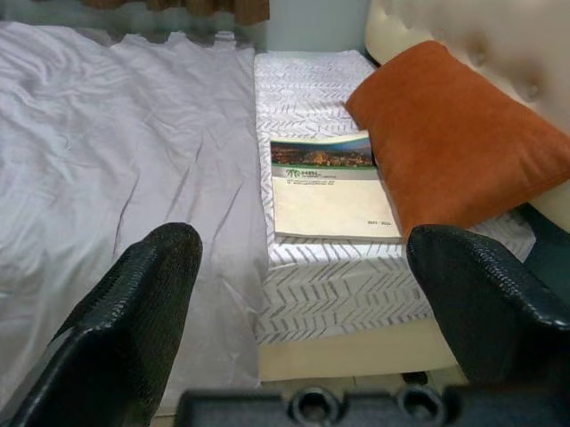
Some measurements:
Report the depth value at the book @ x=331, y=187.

The camera is 62.7 cm from the book @ x=331, y=187.

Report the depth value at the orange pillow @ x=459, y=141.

The camera is 52.0 cm from the orange pillow @ x=459, y=141.

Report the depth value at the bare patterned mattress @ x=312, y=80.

The camera is 102.6 cm from the bare patterned mattress @ x=312, y=80.

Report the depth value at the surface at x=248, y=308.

The camera is 54.8 cm from the surface at x=248, y=308.

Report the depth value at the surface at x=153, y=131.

The camera is 69.3 cm from the surface at x=153, y=131.

